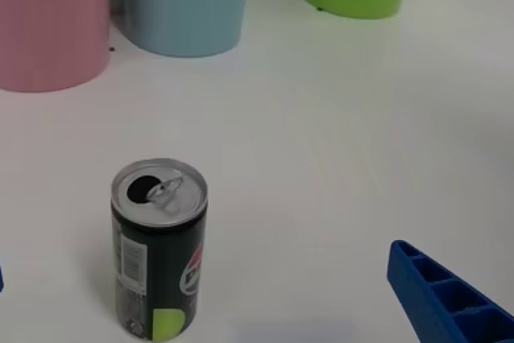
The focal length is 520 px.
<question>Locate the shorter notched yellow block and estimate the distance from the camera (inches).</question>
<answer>No shorter notched yellow block visible</answer>
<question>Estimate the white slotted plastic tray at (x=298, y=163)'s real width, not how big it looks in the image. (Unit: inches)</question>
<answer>Not in this picture</answer>
